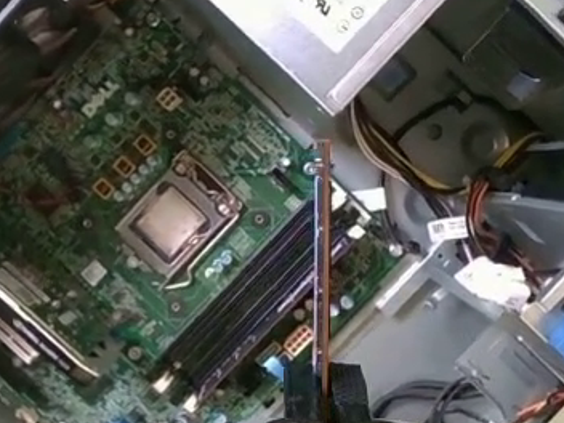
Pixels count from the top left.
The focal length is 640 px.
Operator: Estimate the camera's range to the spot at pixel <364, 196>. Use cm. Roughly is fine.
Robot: 39 cm
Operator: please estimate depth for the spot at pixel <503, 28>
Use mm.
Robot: 244 mm
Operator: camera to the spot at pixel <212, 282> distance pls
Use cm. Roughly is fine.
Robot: 39 cm
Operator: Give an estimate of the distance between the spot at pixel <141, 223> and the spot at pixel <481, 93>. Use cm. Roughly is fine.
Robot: 23 cm
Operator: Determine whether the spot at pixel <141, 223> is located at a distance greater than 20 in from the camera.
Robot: No
